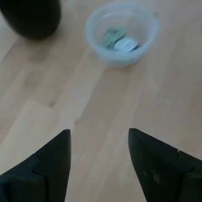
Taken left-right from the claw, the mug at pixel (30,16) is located 9.2 cm to the left.
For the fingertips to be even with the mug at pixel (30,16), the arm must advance 21.4 cm.
